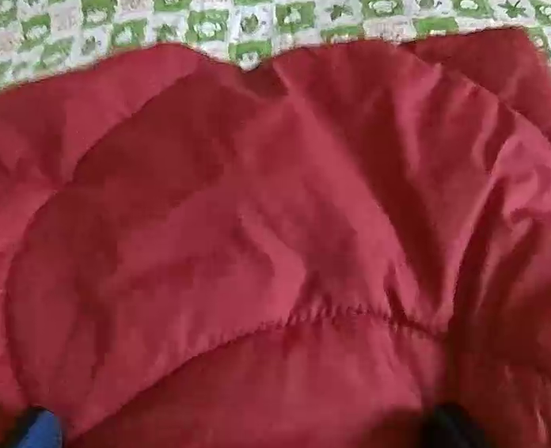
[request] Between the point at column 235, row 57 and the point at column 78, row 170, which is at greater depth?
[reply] the point at column 235, row 57
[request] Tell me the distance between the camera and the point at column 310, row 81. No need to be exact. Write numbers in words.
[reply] six inches
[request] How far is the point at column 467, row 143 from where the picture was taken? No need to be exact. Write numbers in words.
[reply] five inches
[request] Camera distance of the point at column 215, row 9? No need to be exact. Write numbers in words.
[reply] seventeen inches
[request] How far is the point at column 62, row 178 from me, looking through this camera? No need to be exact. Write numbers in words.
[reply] six inches
